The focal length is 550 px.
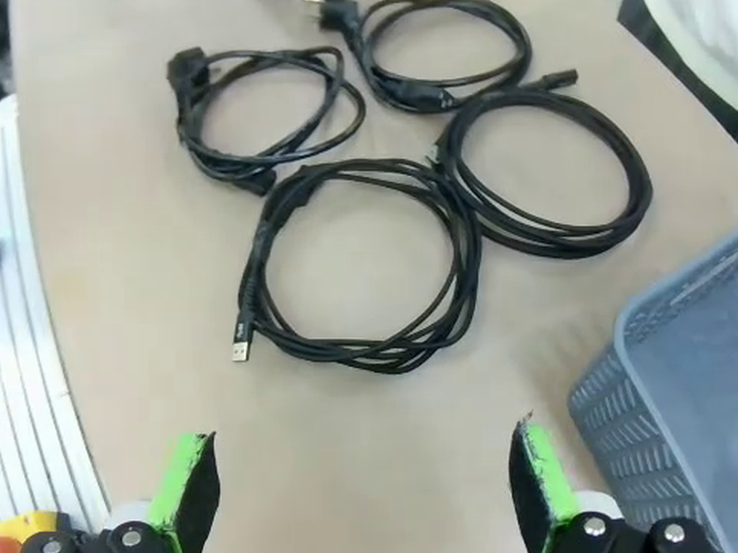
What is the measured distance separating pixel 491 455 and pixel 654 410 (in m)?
0.14

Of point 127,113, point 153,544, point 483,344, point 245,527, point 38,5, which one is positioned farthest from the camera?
point 38,5

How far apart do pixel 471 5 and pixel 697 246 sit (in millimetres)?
306

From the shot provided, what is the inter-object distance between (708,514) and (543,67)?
0.40 m

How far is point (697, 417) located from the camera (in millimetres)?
325

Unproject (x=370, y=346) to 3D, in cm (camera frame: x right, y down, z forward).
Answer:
(0.1, 4.5, 35.4)

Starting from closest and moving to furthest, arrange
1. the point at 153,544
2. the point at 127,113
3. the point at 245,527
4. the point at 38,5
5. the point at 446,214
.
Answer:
the point at 153,544, the point at 245,527, the point at 446,214, the point at 127,113, the point at 38,5

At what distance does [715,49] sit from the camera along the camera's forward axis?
39.6 centimetres

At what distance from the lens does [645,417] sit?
0.23 m

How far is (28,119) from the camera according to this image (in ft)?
1.63

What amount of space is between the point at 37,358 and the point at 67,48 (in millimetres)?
358

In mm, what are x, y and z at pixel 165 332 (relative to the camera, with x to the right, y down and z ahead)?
(-149, 41, 387)

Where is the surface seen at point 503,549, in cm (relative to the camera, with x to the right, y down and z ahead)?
(8.4, 17.0, 31.1)

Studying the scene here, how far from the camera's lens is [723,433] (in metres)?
0.32

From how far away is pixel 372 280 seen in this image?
15.40 inches

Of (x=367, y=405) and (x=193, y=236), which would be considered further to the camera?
(x=193, y=236)

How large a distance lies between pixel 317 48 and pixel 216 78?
0.328 ft

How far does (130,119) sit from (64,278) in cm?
16.5

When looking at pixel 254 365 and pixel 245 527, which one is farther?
pixel 254 365

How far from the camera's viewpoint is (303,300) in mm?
389

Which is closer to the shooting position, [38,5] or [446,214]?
[446,214]

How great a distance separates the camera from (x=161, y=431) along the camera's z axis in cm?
35.8

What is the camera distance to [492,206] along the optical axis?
391mm
